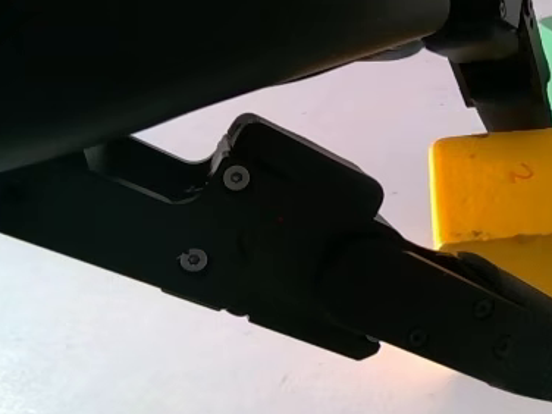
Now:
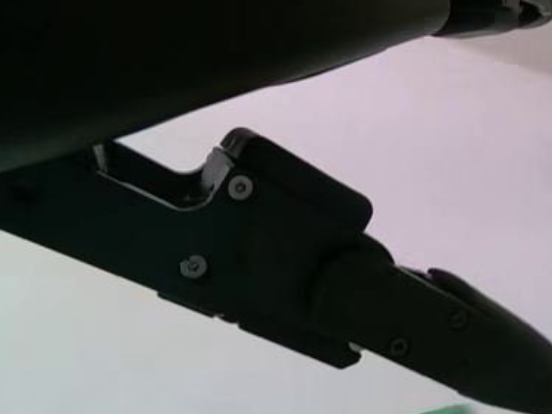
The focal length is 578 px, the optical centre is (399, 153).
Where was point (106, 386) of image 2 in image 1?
[351, 93]
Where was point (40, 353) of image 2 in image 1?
[303, 88]
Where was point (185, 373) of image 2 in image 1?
[408, 82]
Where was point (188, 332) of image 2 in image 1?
[406, 65]
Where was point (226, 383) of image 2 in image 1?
[441, 83]
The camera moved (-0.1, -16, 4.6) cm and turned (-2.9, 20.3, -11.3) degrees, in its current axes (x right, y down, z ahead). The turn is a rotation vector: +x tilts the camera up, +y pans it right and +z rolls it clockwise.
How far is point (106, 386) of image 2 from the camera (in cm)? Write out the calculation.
Match in image 1: (351, 93)
Lens distortion: small
Without the rotation = (351, 93) rotated by (2.9, -20.3, 11.3) degrees = (147, 25)
Shift in y = 25 − 386 = -361 px
Pixels from centre = 25 − 153 = -128 px
Depth = (focal length × move down − pixels from centre × move ahead) / shift = (578 × (-16) − (-128) × 4.6) / (-361) = (-9248 − (-588.8)) / (-361) = -8659.2 / (-361) = 24.0 cm
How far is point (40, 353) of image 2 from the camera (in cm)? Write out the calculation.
Match in image 1: (303, 88)
Lens distortion: small
Without the rotation = (303, 88) rotated by (2.9, -20.3, 11.3) degrees = (90, 5)
Shift in y = 5 − 353 = -348 px
Pixels from centre = 5 − 153 = -148 px
Depth = (focal length × move down − pixels from centre × move ahead) / shift = (578 × (-16) − (-148) × 4.6) / (-348) = (-9248 − (-680.8)) / (-348) = -8567.2 / (-348) = 24.6 cm
